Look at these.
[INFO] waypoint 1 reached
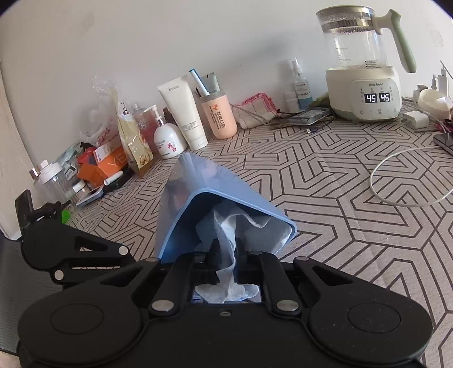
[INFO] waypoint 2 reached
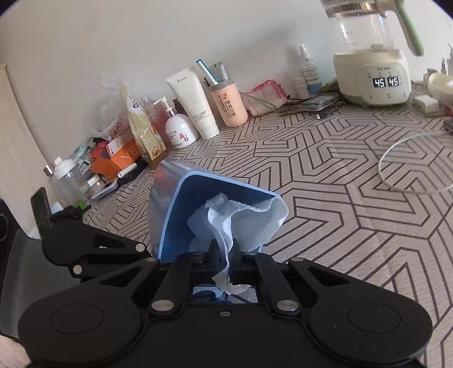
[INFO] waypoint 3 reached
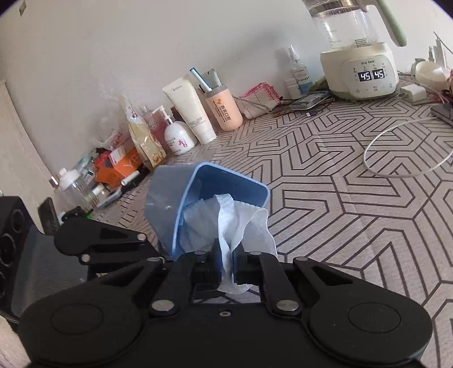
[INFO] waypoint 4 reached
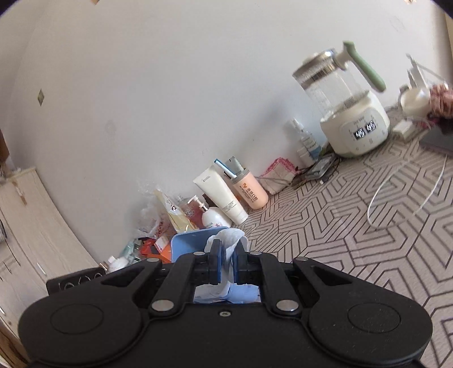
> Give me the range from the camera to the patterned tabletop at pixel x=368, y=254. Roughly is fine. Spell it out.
Twenty centimetres
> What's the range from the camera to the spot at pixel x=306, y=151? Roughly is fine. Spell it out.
Fifty-eight centimetres
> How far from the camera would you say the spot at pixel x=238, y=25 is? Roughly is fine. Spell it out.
Forty-nine centimetres
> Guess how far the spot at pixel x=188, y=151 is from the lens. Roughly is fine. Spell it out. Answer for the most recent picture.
Seventy centimetres
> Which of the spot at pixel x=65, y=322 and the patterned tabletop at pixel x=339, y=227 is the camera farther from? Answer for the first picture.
The patterned tabletop at pixel x=339, y=227
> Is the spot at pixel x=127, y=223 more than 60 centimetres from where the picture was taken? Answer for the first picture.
No
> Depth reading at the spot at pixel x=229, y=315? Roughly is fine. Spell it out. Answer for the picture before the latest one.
Five centimetres
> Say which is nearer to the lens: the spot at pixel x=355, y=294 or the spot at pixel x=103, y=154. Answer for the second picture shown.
The spot at pixel x=355, y=294
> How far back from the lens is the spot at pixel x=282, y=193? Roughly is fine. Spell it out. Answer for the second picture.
Twenty-three centimetres
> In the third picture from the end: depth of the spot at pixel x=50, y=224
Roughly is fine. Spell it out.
Thirteen centimetres
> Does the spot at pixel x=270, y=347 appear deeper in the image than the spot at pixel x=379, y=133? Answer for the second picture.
No
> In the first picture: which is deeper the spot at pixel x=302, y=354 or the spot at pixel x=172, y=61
The spot at pixel x=172, y=61
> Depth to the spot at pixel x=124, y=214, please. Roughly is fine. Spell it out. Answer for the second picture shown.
Thirty-seven centimetres
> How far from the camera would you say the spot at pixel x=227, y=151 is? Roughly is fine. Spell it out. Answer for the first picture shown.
Forty-two centimetres
